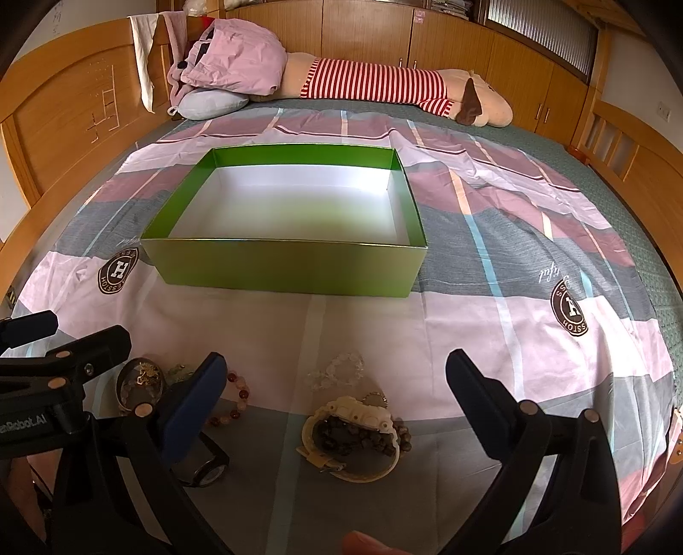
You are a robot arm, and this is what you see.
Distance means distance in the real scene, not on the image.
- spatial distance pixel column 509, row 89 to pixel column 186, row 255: 1.448 m
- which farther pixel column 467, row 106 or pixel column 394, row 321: pixel column 467, row 106
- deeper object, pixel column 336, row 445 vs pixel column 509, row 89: pixel column 509, row 89
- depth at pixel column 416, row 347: 0.230 m
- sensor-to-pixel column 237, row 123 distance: 0.604 m
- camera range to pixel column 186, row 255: 0.220 m
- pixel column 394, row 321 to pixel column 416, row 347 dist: 0.034 m
